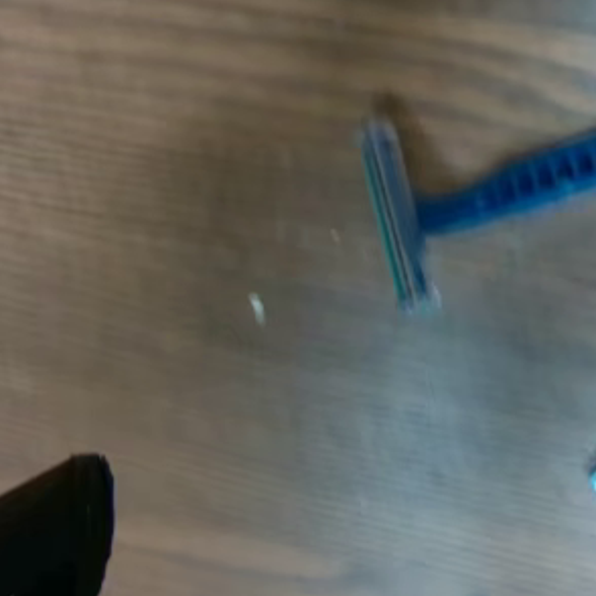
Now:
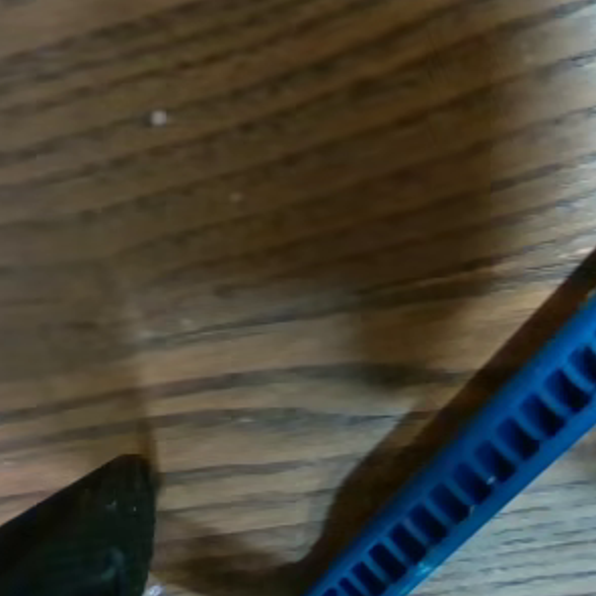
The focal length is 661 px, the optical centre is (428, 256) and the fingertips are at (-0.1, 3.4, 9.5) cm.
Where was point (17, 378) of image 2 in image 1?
[383, 4]
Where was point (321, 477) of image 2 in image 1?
[508, 140]
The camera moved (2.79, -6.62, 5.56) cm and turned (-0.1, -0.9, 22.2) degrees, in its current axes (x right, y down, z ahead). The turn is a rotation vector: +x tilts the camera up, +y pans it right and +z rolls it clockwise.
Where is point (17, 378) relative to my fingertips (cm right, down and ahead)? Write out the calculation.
Same point in image 1: (383, 4)
Lens distortion: small
With the camera's turn undone = (383, 4) rotated by (0.1, 0.9, -22.2) degrees = (301, 37)
Disparity in y = 37 − 378 = -341 px
Pixels from centre = 37 − 256 = -219 px
Depth = (focal length × move down − pixels from centre × move ahead) ÷ disparity = (661 × (-6.62) − (-219) × 5.56) ÷ (-341) = (-4375.82 − (-1217.64)) ÷ (-341) = -3158.18 ÷ (-341) = 9.3 cm
Right of the camera = (x − centre x) × depth ÷ focal length = (17 − 428) × 9.3 ÷ 661 = -5.8 cm
Down from the camera = (y − centre y) × depth ÷ focal length = (378 − 256) × 9.3 ÷ 661 = 1.7 cm
From the fingertips = (right, down, depth) − fingertips = (-5.8, 1.7, 9.3) − (-0.1, 3.4, 9.5) = (-5.7, -1.7, -0.2) cm
Between the fingers? no
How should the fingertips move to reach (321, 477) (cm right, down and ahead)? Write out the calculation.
Same point in image 1: (508, 140)
Lens distortion: small
With the camera's turn undone = (508, 140) rotated by (0.1, 0.9, -22.2) degrees = (468, 115)
Disparity in y = 115 − 477 = -362 px
Pixels from centre = 115 − 256 = -141 px
Depth = (focal length × move down − pixels from centre × move ahead) ÷ disparity = (661 × (-6.62) − (-141) × 5.56) ÷ (-362) = (-4375.82 − (-783.96)) ÷ (-362) = -3591.86 ÷ (-362) = 9.9 cm
Right of the camera = (x − centre x) × depth ÷ focal length = (321 − 428) × 9.9 ÷ 661 = -1.6 cm
Down from the camera = (y − centre y) × depth ÷ focal length = (477 − 256) × 9.9 ÷ 661 = 3.3 cm
From the fingertips = (right, down, depth) − fingertips = (-1.6, 3.3, 9.9) − (-0.1, 3.4, 9.5) = (-1.5, -0.1, 0.4) cm
Between the fingers? yes
